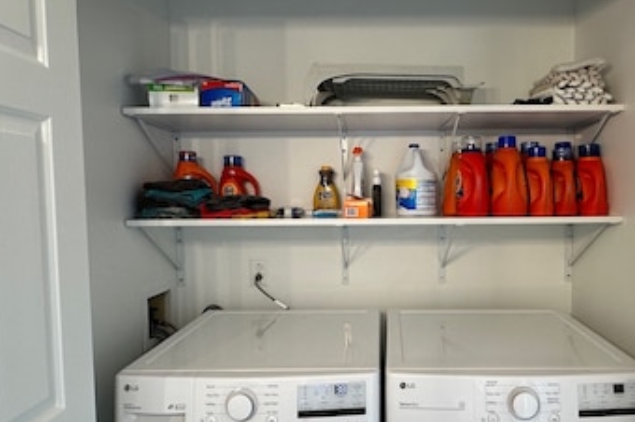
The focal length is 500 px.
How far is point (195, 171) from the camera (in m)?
2.02
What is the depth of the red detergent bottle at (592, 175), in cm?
189.8
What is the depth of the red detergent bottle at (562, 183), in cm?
192.2
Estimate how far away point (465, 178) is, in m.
1.90
